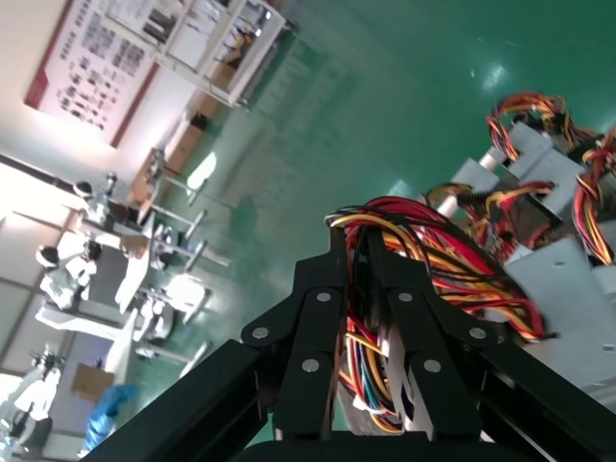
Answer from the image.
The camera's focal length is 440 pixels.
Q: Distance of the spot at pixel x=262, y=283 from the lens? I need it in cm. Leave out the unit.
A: 384.1
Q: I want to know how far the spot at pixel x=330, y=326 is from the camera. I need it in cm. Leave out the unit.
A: 10.8
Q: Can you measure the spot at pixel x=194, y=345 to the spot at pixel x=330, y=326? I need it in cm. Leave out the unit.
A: 467.1
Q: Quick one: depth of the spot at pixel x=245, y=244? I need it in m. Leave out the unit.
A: 4.470
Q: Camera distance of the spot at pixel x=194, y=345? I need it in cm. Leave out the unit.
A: 448.3
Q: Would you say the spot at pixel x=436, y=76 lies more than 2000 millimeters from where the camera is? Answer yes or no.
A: Yes
